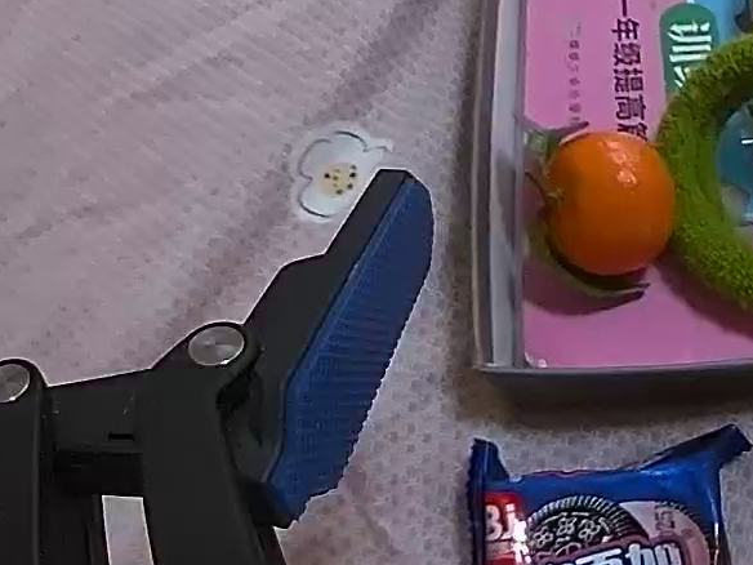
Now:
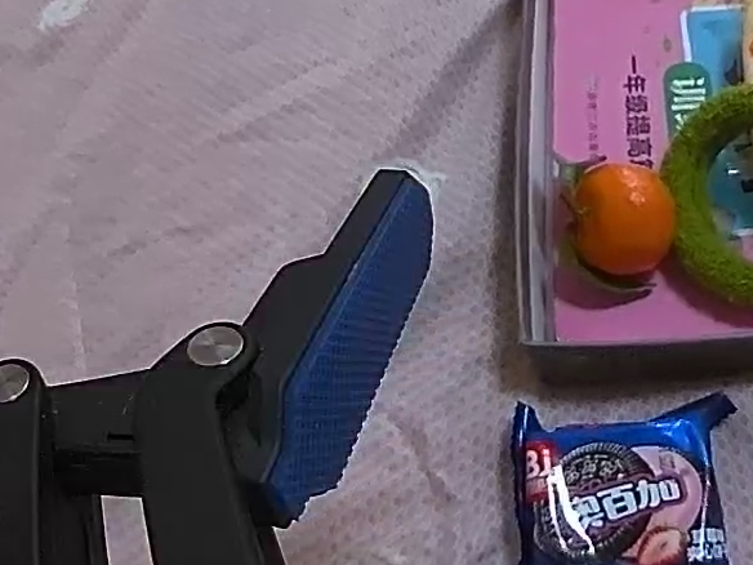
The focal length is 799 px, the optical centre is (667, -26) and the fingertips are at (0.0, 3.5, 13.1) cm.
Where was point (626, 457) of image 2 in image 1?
[612, 515]
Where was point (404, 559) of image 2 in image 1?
out of view
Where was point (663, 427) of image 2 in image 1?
[660, 475]
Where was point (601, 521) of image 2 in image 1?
out of view
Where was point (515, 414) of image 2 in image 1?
[472, 454]
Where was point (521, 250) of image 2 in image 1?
[480, 240]
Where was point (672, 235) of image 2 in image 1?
[671, 224]
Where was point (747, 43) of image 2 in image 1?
out of view
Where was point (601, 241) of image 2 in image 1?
[580, 232]
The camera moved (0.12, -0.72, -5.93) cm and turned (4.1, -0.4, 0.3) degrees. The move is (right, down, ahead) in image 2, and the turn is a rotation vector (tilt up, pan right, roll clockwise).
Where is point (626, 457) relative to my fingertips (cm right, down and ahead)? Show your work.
In image 1: (612, 515)
Lens distortion: too large to triangulate
Estimated depth ≈ 20.1 cm
Right of the camera ≈ -1.2 cm
Down from the camera ≈ 14.0 cm
From the fingertips = (right, down, depth) − fingertips = (-1.2, 14.0, 20.1) − (0.0, 3.5, 13.1) = (-1.2, 10.5, 7.0) cm
Between the fingers? no
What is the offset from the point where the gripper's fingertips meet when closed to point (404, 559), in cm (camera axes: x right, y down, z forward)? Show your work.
In image 1: out of view, so can't triangulate
Estimated depth ≈ 18.3 cm
Right of the camera ≈ -7.9 cm
Down from the camera ≈ 17.6 cm
From the fingertips = (right, down, depth) − fingertips = (-7.9, 17.6, 18.3) − (0.0, 3.5, 13.1) = (-7.9, 14.1, 5.2) cm
Between the fingers? no
